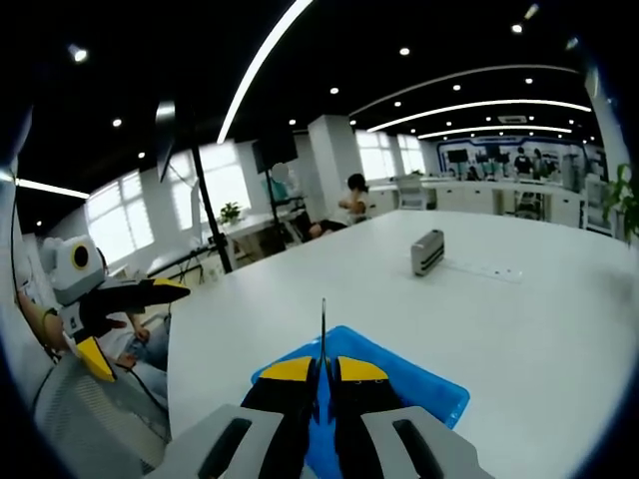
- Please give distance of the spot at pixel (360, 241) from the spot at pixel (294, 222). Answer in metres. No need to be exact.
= 1.79
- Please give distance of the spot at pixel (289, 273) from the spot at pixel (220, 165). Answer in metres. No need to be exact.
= 4.28
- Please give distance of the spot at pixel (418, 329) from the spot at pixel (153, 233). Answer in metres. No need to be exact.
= 4.65
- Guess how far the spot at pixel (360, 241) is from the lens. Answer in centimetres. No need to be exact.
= 71
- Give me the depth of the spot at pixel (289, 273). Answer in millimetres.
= 568
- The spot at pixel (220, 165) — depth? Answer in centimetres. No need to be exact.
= 377
